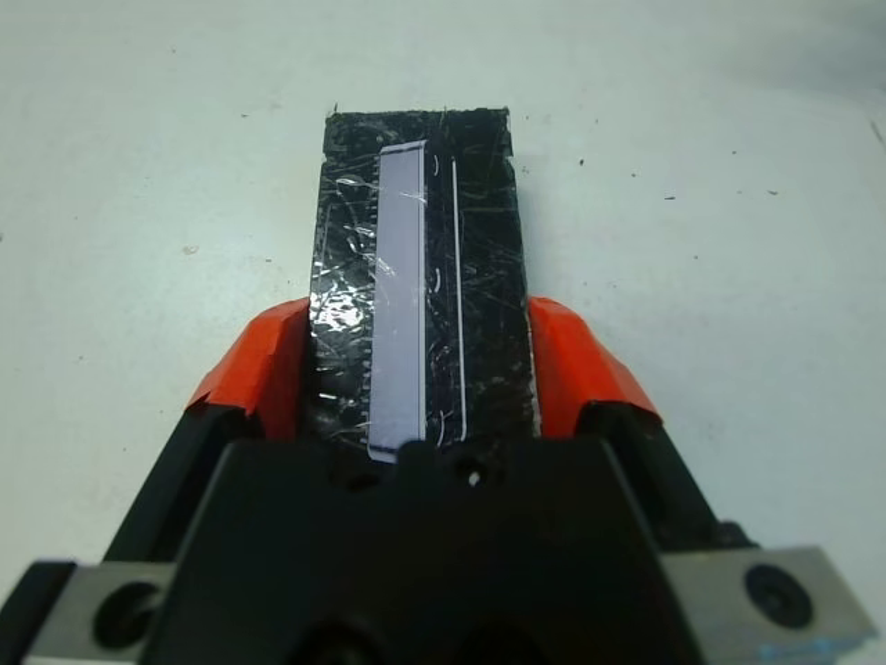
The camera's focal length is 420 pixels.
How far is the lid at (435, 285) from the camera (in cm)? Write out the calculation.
Physical span: about 6.2 cm
Edges: (312, 290), (525, 282)
Span in pixels = sqrt((525 - 312)^2 + (290 - 282)^2) = 213 px
Distance from the camera = focal length * physical span / span in pixels = 420 * 6.2 / 213 = 12.2 cm
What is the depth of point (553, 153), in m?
0.176
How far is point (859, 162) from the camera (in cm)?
17.2
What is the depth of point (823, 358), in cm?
14.4
